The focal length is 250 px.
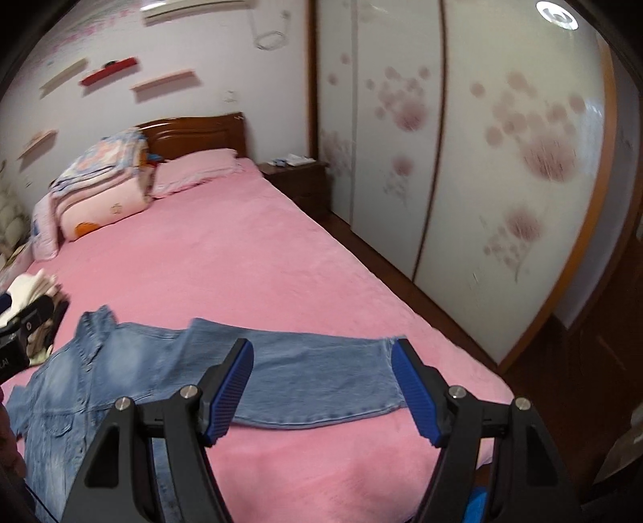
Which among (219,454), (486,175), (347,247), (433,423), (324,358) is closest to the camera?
(433,423)

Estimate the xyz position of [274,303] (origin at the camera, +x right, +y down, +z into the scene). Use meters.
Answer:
(-0.100, 0.056, 0.507)

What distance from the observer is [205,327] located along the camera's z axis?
1.249 ft

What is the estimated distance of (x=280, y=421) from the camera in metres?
0.292

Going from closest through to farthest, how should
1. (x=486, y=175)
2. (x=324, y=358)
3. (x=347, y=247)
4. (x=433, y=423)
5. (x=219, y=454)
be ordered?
(x=433, y=423)
(x=219, y=454)
(x=324, y=358)
(x=486, y=175)
(x=347, y=247)

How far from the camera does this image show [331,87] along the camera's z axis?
4.547 ft

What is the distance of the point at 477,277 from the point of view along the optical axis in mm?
910

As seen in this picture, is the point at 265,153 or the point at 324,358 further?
the point at 265,153

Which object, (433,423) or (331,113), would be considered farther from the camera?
(331,113)

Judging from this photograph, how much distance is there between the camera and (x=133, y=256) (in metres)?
0.693

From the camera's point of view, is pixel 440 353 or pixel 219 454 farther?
pixel 440 353

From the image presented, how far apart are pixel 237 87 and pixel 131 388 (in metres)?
1.954

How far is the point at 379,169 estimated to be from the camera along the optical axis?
129.3 cm

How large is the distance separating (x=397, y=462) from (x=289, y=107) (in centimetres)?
214.1

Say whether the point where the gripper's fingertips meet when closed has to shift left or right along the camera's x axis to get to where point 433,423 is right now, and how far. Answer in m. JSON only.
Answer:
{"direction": "right", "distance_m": 0.037}

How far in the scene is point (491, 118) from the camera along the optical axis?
570mm

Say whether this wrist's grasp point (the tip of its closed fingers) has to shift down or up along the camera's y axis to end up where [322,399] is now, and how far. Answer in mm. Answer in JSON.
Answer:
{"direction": "down", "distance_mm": 138}

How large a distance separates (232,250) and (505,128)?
38.65 inches

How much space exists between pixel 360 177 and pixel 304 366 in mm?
1392

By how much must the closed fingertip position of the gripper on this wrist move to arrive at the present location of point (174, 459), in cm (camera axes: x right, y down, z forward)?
(-4.4, 1.6, -8.2)

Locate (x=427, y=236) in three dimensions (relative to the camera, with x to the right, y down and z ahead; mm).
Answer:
(512, -199, 1124)

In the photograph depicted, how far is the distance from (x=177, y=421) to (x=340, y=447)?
0.913 ft

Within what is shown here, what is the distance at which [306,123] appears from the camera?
1763 millimetres

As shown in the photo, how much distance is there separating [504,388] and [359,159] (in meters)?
1.466

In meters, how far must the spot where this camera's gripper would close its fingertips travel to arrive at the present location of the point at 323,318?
0.342

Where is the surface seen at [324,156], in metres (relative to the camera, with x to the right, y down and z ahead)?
(0.018, -0.980, 1.841)

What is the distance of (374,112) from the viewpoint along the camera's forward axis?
112.3 cm
